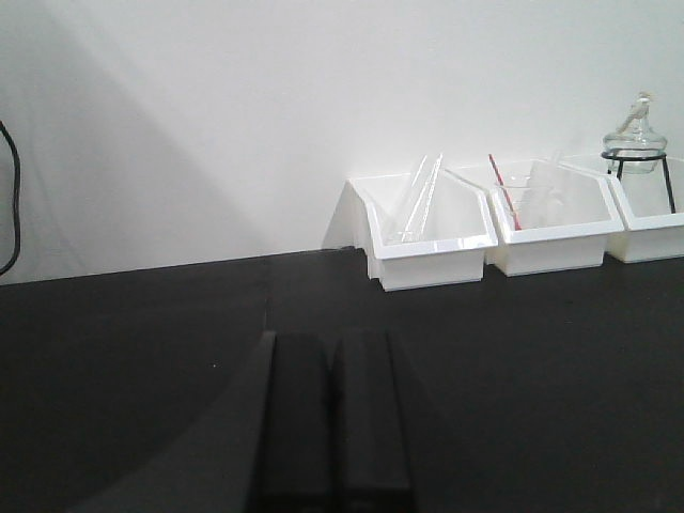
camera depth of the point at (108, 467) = 40.3cm
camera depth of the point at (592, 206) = 69.7cm
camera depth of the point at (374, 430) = 8.1cm
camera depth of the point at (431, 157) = 84.9cm
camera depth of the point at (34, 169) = 79.1cm
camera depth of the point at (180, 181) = 81.9cm
